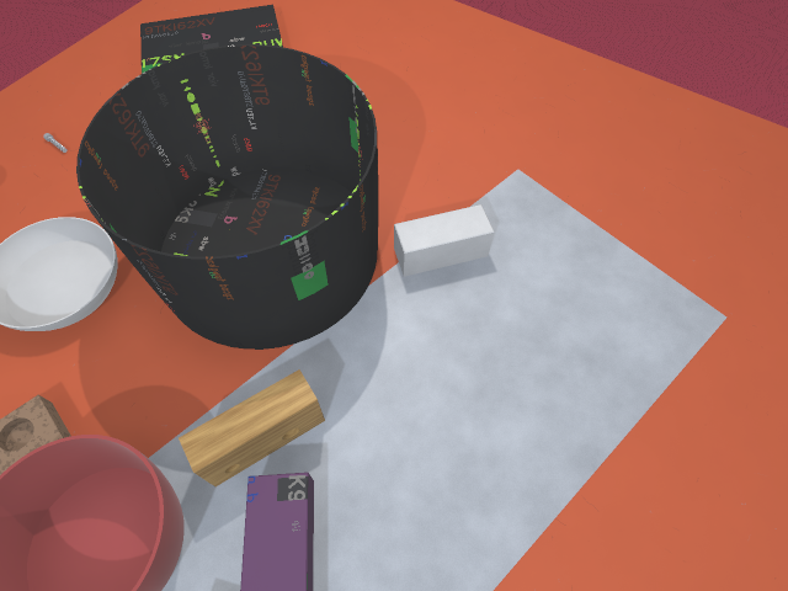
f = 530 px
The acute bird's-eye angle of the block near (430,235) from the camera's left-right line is 16°.
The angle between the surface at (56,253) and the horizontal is 0°.
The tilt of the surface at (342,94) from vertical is 0°.
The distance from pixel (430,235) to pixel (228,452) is 9.4 in.
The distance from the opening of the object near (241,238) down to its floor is 5.4 in.
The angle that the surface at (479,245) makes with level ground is 90°.
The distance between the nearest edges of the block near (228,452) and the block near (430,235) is 5.4 in.
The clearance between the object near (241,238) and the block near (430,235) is 0.6 in.
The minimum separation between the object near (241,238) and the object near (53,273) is 1.1 in.
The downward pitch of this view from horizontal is 60°.
